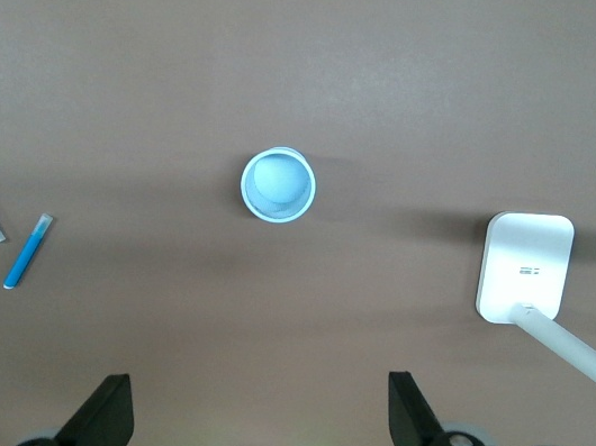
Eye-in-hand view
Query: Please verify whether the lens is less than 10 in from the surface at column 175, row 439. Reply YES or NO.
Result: NO.
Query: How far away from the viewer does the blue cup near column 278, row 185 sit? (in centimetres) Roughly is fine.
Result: 61 cm, roughly.
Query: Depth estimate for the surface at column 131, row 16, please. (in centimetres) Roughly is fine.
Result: 57 cm from the camera.
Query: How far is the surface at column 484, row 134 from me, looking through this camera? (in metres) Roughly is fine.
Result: Roughly 0.61 m.
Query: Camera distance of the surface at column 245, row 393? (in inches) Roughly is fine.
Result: It's roughly 27 in from the lens.
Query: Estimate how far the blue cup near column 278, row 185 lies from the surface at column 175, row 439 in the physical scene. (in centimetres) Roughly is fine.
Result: It comes to 46 cm.
